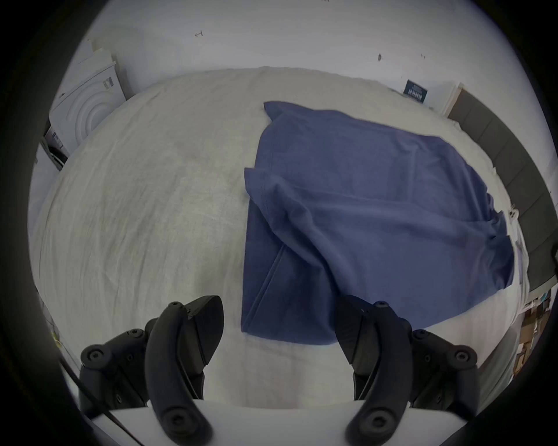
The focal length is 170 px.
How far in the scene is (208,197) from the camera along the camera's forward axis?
0.163 meters

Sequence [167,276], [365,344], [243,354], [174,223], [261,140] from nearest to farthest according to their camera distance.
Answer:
[365,344] < [243,354] < [167,276] < [174,223] < [261,140]

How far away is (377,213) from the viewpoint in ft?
0.522

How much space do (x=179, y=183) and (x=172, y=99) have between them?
406mm

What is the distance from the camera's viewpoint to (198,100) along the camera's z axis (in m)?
0.291

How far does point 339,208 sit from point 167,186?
0.200m

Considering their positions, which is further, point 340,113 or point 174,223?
point 340,113

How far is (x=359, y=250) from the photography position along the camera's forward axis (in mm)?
152

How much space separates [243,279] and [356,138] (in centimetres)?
25.7

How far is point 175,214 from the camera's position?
0.152 meters

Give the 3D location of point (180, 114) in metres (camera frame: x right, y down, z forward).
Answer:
(-0.209, -0.231, 0.258)

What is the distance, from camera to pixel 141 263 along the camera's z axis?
4.95 inches

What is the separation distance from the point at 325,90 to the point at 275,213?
0.423 metres

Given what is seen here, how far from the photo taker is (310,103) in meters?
0.277

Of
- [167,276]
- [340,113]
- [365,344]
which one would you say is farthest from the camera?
[340,113]

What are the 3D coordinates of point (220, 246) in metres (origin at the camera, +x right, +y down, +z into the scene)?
(-0.052, 0.020, 0.139)

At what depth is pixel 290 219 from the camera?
14.6 cm

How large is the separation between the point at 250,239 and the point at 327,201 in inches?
3.30

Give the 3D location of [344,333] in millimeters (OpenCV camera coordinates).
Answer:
(46, 79, 95)

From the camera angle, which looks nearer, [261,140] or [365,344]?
[365,344]

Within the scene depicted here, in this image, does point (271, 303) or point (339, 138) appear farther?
point (339, 138)

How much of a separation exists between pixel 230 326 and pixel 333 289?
93mm

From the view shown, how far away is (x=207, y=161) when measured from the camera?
18.7 centimetres
